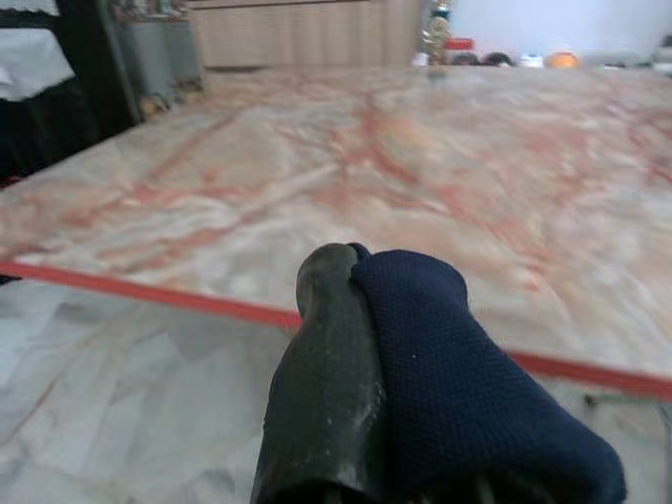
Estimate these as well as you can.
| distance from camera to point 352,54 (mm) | 1067 |
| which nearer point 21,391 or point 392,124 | point 392,124 |
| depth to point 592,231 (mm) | 331 |
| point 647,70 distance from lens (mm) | 876 |
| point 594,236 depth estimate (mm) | 325 |
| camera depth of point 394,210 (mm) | 376 |
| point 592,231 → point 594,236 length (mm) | 8 |
